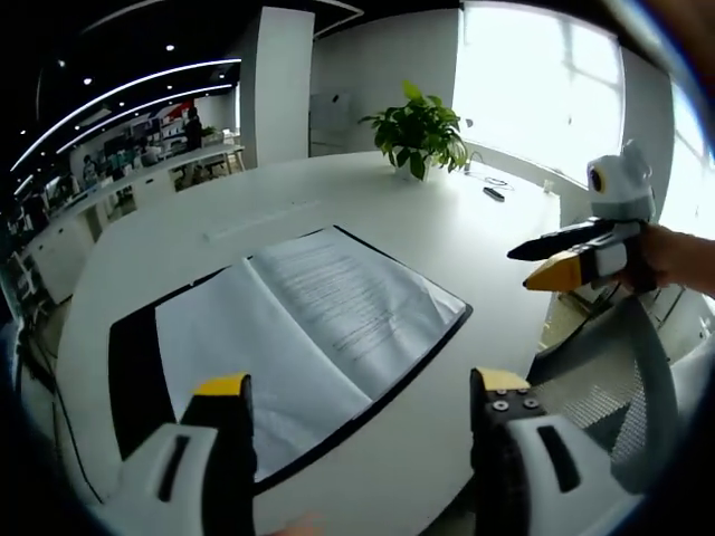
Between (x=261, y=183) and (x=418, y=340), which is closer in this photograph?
(x=418, y=340)

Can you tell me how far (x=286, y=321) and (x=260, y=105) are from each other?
9.068 ft

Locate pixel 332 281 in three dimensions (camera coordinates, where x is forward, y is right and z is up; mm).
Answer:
(325, -39, -19)

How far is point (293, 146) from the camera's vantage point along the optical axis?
2.599 meters

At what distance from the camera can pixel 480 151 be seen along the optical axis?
1.875 meters

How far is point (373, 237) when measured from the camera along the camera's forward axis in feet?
1.485

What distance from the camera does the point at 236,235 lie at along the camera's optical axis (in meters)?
0.444

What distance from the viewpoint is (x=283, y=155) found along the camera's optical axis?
257.0 centimetres

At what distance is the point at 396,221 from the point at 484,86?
87.47 inches

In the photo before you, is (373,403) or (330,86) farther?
(330,86)

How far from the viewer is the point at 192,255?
379mm

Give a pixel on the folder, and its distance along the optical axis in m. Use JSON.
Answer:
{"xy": [336, 324], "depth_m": 0.265}

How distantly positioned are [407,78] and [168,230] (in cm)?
279.2

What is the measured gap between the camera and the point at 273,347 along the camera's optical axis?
23.4 centimetres

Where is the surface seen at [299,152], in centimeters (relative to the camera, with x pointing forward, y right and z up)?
(271.3, -78.1, 149.2)

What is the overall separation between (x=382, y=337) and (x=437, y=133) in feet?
2.293

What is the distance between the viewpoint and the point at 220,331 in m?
0.246

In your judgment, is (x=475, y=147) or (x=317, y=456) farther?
(x=475, y=147)
